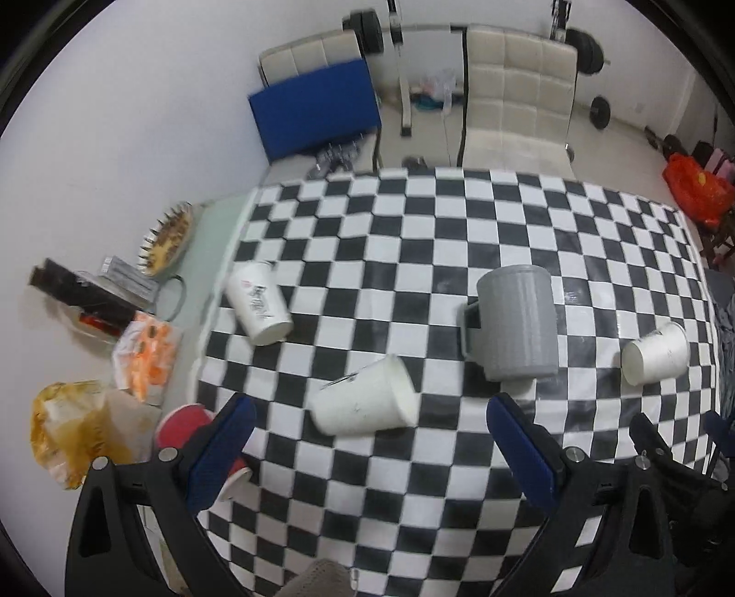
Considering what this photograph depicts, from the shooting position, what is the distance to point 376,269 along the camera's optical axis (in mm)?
376

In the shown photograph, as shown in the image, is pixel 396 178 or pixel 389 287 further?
pixel 396 178

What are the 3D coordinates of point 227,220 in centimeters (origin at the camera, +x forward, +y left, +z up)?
(48.9, 28.1, 18.1)

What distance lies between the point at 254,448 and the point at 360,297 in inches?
9.77

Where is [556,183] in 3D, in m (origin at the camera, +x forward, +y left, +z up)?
(0.371, -0.322, 0.221)

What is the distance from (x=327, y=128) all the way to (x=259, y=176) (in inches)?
12.64

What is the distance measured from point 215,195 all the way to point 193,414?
2.316 ft

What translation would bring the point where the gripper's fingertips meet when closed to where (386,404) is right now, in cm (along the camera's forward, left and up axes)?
(12.7, -1.6, -5.3)

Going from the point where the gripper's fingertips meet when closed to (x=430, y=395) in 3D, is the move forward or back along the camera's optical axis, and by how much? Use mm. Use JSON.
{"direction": "forward", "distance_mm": 177}

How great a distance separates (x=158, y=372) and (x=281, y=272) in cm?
26.8

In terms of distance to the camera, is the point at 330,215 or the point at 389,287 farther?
the point at 330,215

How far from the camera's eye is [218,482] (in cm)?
7.8

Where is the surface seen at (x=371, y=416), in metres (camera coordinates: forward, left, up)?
(0.267, -0.002, -0.103)

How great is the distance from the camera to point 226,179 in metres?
0.762

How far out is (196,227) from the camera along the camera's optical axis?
505 mm

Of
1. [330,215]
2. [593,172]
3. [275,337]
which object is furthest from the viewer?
[593,172]

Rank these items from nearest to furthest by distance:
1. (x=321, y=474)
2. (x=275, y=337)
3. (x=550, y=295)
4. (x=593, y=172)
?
(x=550, y=295) < (x=321, y=474) < (x=275, y=337) < (x=593, y=172)

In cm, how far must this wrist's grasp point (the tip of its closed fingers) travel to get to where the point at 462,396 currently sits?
20.9

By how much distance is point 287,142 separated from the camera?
0.937m

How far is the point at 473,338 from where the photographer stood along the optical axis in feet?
1.044

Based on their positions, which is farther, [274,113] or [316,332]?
[274,113]

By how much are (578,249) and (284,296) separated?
0.438 m

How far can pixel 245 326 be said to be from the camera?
0.334 metres

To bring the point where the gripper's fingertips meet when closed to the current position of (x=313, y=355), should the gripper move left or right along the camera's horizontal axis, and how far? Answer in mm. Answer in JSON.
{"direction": "left", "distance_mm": 71}

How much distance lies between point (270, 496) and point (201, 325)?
0.950 ft

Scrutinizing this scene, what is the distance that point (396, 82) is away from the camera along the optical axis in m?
1.557

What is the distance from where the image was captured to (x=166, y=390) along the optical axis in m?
0.380
